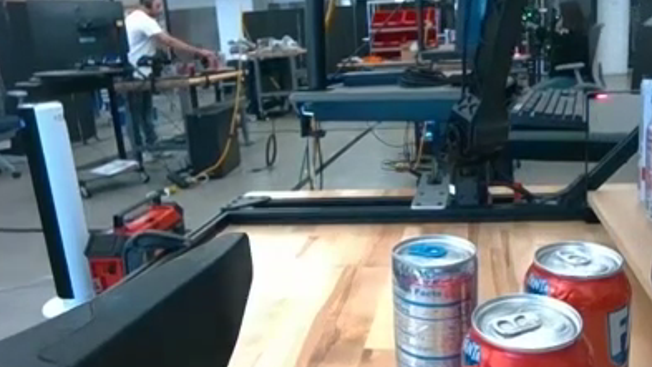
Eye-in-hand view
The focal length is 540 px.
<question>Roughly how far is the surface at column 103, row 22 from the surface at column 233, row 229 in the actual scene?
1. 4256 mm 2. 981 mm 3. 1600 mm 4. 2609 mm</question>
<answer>1. 4256 mm</answer>
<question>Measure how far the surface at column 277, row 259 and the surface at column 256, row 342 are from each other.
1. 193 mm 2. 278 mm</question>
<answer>1. 193 mm</answer>
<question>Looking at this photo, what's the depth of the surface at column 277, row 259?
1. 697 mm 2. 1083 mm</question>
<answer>1. 697 mm</answer>
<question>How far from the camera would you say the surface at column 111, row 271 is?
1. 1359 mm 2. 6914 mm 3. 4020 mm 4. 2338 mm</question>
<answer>4. 2338 mm</answer>
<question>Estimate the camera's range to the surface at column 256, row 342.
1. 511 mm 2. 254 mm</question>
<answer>1. 511 mm</answer>
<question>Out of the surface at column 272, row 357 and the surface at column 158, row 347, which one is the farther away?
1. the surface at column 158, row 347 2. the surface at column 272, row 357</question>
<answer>2. the surface at column 272, row 357</answer>
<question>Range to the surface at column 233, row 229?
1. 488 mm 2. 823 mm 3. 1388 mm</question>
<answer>2. 823 mm</answer>
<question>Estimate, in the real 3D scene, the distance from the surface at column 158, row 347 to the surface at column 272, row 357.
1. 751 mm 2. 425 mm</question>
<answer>2. 425 mm</answer>
